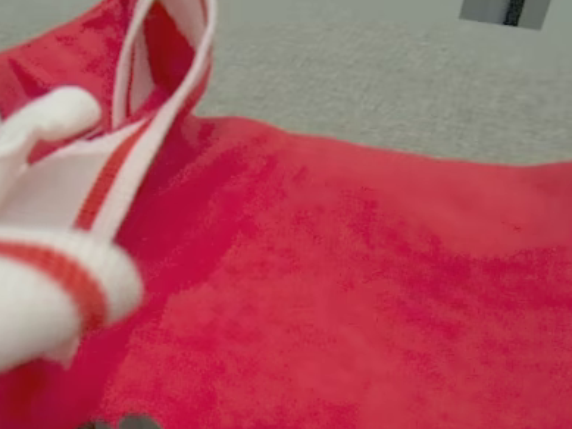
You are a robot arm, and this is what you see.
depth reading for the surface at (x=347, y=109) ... 27.6 centimetres
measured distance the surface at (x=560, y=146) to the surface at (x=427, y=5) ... 48.2 centimetres
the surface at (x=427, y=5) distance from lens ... 71.1 centimetres
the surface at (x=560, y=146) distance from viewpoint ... 25.4 centimetres
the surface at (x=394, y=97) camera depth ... 28.7 centimetres
